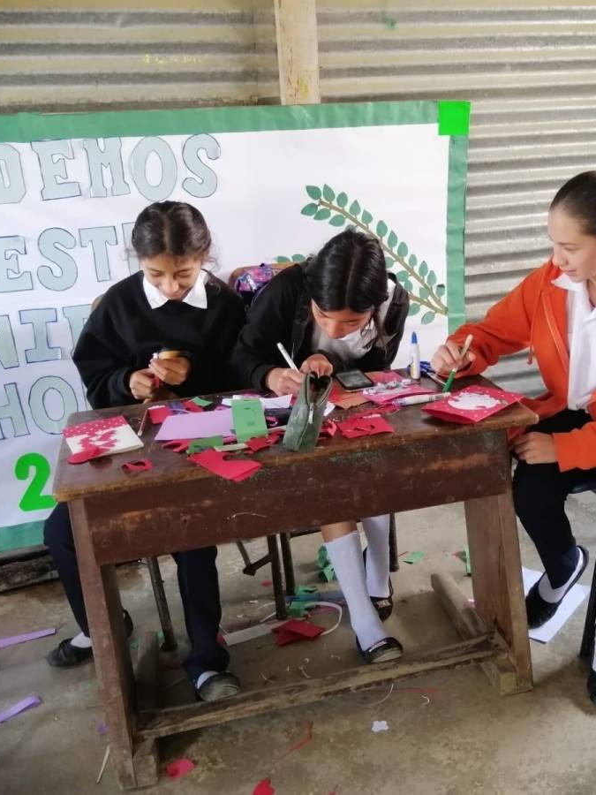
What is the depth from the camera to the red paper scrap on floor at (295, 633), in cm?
261.3
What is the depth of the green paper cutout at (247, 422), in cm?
199.9
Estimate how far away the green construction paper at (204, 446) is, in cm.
192.0
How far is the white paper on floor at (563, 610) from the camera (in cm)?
268.0
